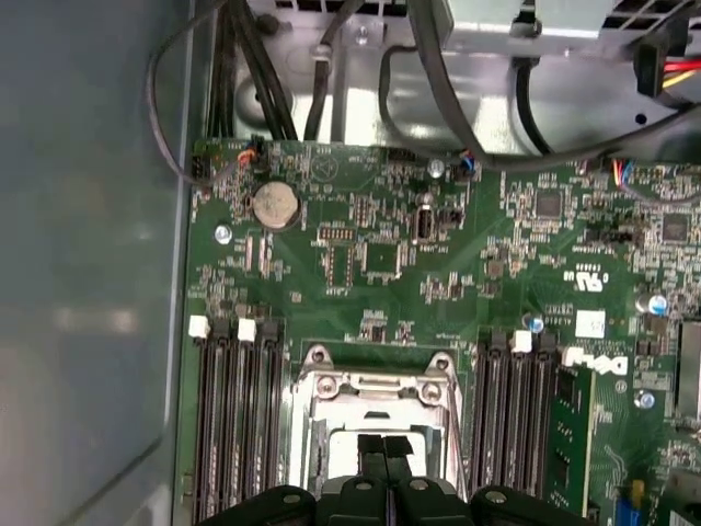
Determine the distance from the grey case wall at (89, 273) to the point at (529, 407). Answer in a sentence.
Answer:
Taking depth into account, the grey case wall at (89, 273) and the point at (529, 407) are 181 mm apart.
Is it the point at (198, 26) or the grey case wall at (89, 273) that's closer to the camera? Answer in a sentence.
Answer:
In the comparison between the point at (198, 26) and the grey case wall at (89, 273), the closer to the camera is the grey case wall at (89, 273).
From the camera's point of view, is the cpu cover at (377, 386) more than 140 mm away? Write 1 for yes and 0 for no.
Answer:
1
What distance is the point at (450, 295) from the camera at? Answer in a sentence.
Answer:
The point at (450, 295) appears at a camera distance of 196 mm.
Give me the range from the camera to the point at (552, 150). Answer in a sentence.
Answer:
The camera is separated from the point at (552, 150) by 198 mm.
